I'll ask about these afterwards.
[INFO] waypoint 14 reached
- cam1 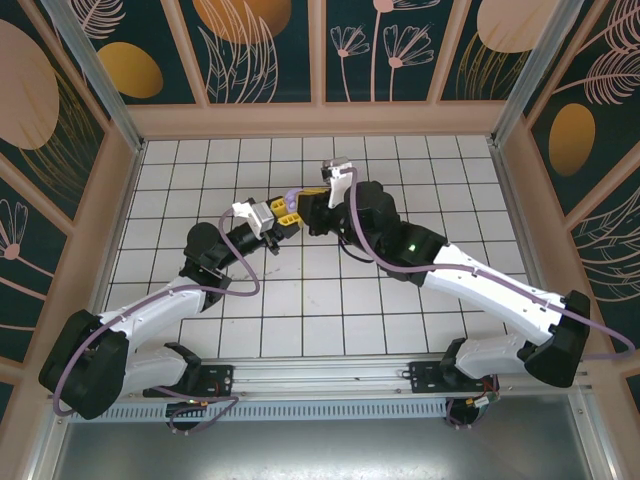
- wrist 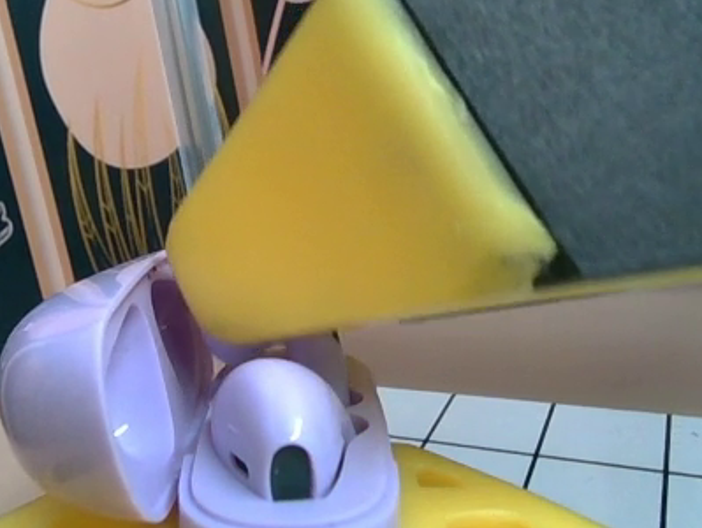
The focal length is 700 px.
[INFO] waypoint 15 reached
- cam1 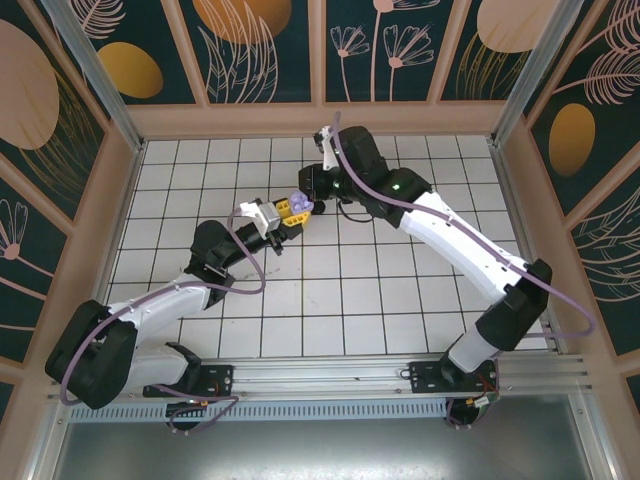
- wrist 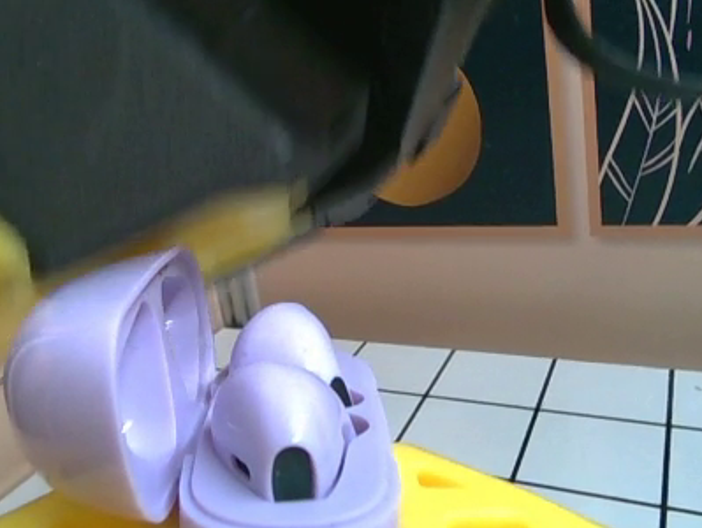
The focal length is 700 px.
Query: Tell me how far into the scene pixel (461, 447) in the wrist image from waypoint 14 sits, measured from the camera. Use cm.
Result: 65.5
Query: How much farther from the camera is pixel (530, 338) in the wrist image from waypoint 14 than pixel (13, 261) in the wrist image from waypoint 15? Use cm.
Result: 69.7
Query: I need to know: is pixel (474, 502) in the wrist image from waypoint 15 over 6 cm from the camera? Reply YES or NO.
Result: YES
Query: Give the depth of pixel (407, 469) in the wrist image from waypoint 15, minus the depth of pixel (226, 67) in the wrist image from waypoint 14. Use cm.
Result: -74.5
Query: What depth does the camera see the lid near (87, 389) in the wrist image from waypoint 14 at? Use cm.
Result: 6.5
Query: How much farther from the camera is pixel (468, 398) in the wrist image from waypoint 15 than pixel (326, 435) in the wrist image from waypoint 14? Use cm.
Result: 58.7
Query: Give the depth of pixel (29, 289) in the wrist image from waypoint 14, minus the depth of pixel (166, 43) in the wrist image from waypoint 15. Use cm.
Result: 57.1
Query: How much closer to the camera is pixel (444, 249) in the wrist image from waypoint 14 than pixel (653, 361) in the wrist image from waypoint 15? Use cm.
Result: 67.0
